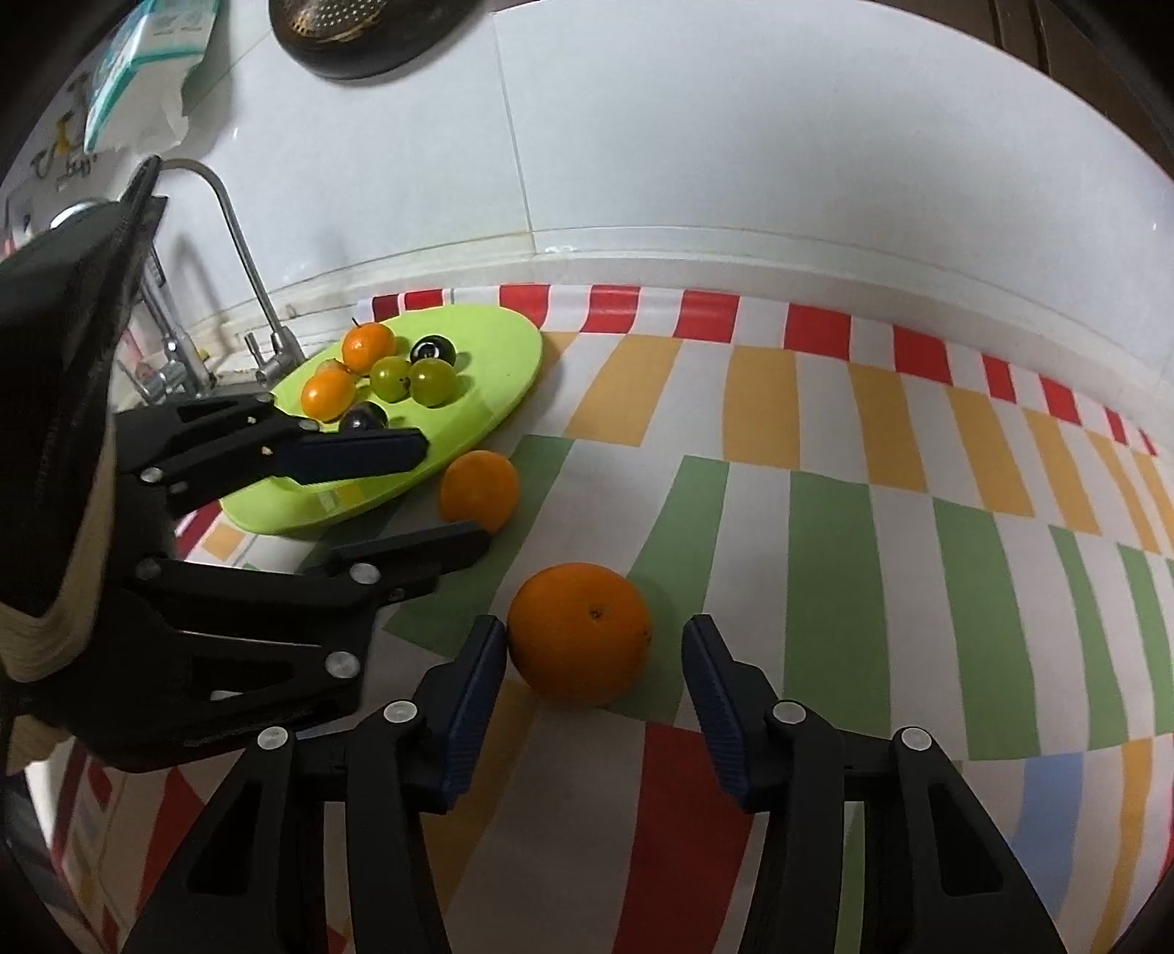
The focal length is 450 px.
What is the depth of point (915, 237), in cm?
19.9
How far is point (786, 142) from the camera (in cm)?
18.9
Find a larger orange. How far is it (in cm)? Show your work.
Location: (580, 624)
Edge pixels: (579, 563), (579, 704)
Size in the image = 704 - 563 = 141 px
Physical size ≈ 3.8 cm
Distance = focal length · physical size / size in the image = 450 · 3.8 / 141 = 12.1 cm
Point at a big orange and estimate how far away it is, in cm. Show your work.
Location: (478, 488)
Edge pixels: (442, 478), (518, 499)
Size in the image = √((518 - 442)² + (499 - 478)²) = 79 px
Physical size ≈ 3.0 cm
Distance = focal length · physical size / size in the image = 450 · 3.0 / 79 = 17.1 cm
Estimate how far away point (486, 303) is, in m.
0.314
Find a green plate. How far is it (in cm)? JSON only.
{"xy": [499, 346], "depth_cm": 25.8}
